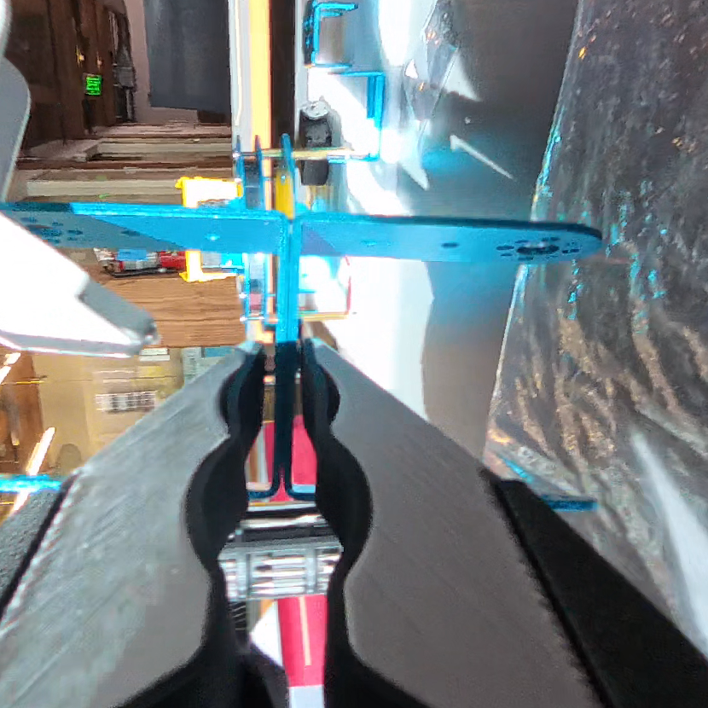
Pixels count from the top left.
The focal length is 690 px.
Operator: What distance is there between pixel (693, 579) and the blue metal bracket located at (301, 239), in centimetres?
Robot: ~11.1 centimetres
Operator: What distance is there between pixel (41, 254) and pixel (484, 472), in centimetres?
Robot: ~8.4 centimetres
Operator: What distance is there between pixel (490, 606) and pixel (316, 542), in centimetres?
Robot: ~29.0 centimetres
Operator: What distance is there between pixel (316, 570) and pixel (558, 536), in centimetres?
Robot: ~28.7 centimetres
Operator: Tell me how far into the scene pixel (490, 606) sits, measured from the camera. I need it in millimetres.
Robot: 76 millimetres or so.
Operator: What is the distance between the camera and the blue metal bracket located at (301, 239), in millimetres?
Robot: That's 144 millimetres.
